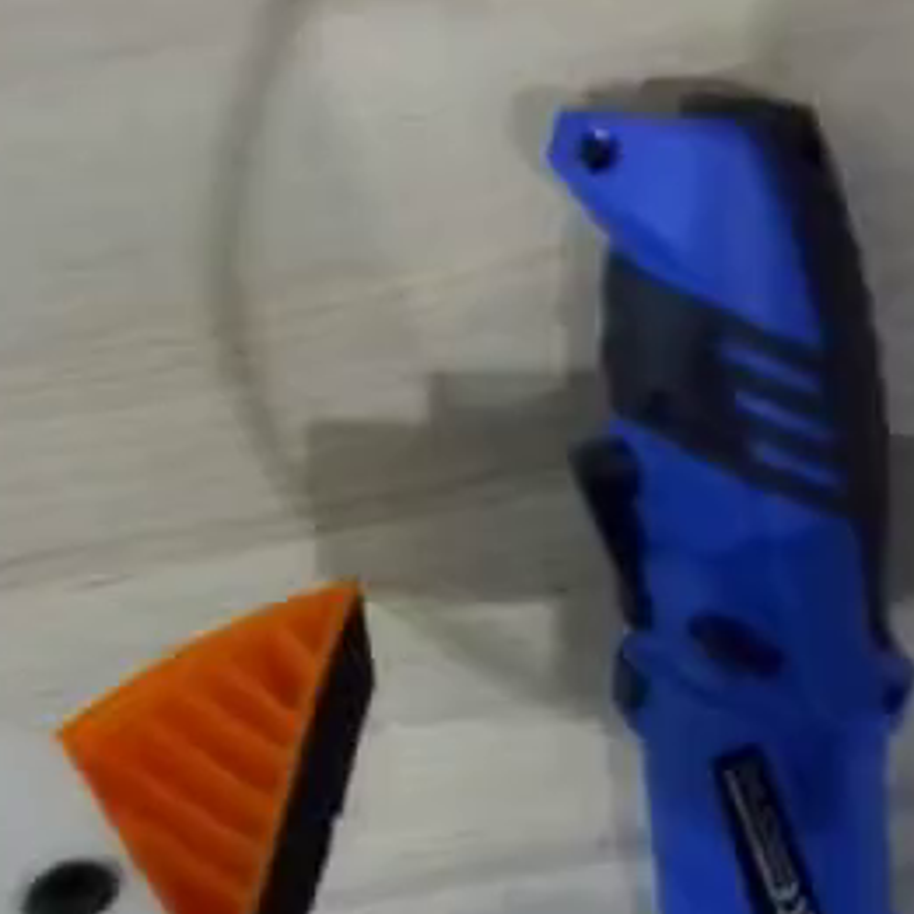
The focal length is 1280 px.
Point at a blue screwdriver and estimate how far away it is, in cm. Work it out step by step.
Location: (737, 453)
Opposite edges: (622, 645), (883, 614)
Size in the image = sqrt((883 - 622)^2 + (645 - 614)^2) = 263 px
True size ≈ 4.7 cm
Distance = focal length * true size / size in the image = 1280 * 4.7 / 263 = 22.9 cm
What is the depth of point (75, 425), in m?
0.249
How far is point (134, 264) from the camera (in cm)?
23.7
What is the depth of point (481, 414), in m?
0.247
